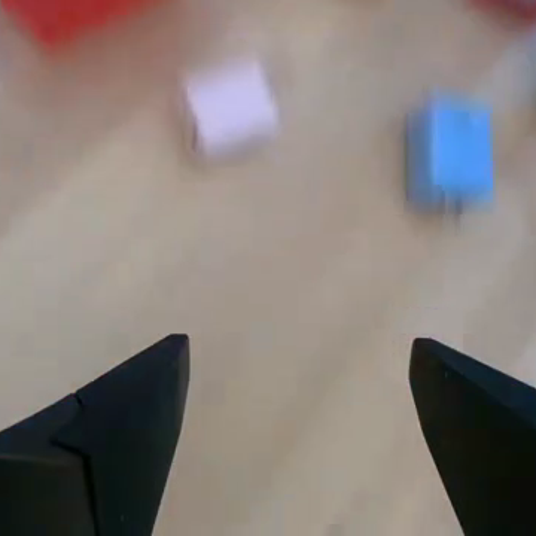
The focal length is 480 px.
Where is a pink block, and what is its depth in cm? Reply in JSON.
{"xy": [230, 109], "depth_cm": 24.4}
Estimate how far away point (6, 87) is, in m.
0.237
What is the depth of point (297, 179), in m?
0.281
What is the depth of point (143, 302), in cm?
24.8
